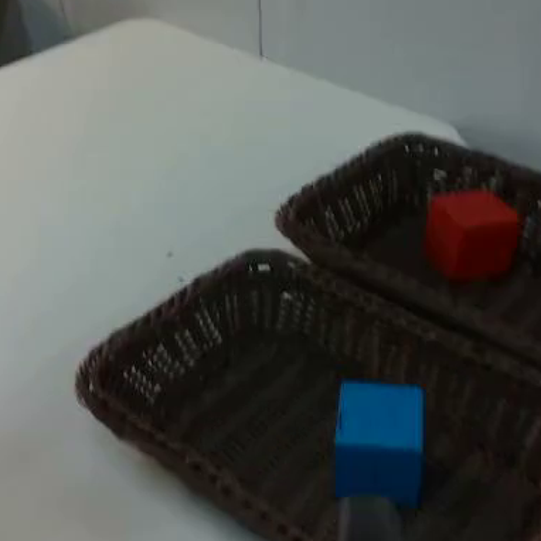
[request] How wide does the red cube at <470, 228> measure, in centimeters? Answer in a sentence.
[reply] The real-world width of the red cube at <470, 228> is close to 6.9 centimeters.
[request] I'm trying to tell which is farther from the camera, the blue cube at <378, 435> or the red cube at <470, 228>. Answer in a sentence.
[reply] Of the blue cube at <378, 435> and the red cube at <470, 228>, the camera is farther from the red cube.
